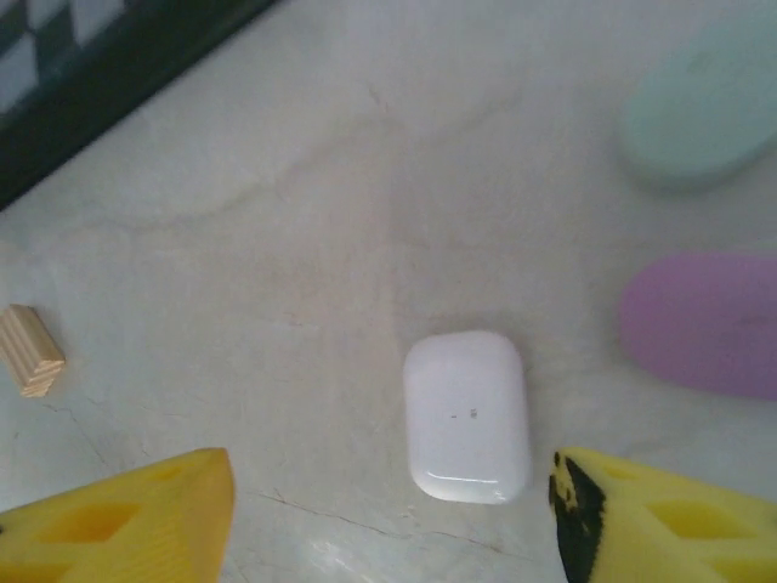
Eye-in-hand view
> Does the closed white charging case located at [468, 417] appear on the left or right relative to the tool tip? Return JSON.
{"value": "right"}
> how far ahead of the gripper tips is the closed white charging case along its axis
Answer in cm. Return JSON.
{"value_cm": 6.4}
